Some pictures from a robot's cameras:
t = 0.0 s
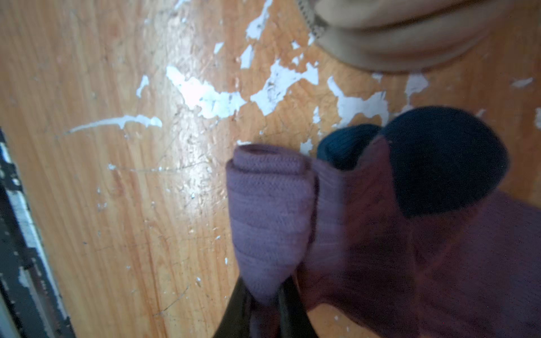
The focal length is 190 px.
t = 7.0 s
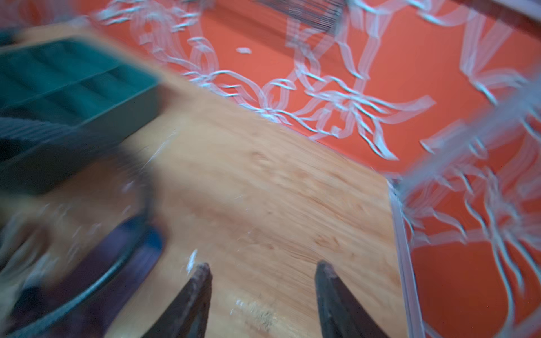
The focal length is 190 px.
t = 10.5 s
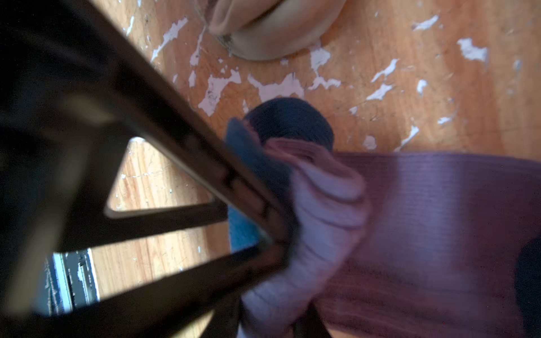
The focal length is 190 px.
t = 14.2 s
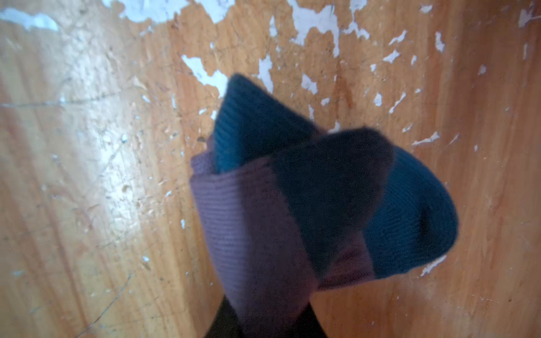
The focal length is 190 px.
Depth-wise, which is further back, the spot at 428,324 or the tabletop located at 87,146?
spot at 428,324
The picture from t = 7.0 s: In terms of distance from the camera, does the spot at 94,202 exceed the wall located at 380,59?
nope
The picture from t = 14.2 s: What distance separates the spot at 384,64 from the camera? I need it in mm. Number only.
102
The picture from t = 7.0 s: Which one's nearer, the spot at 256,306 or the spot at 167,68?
spot at 256,306
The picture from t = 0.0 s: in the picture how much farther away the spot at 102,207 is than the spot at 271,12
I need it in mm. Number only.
27
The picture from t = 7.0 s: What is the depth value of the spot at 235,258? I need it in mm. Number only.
315
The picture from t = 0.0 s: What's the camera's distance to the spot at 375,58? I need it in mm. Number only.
77
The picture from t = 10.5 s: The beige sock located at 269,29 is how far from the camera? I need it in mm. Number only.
86
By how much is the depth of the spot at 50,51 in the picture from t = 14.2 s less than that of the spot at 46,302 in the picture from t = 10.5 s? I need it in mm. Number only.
128
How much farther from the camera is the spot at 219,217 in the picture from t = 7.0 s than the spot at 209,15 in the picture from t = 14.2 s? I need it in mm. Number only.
277
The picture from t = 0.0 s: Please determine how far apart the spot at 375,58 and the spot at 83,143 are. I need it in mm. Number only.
146
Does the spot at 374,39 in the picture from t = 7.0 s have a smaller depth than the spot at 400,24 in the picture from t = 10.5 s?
nope
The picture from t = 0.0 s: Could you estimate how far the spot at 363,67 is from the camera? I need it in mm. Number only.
82
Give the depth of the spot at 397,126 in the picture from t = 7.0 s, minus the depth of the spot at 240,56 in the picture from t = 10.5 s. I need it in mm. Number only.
391
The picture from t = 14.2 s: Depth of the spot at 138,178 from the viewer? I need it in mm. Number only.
80
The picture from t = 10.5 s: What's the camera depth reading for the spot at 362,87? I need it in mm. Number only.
90
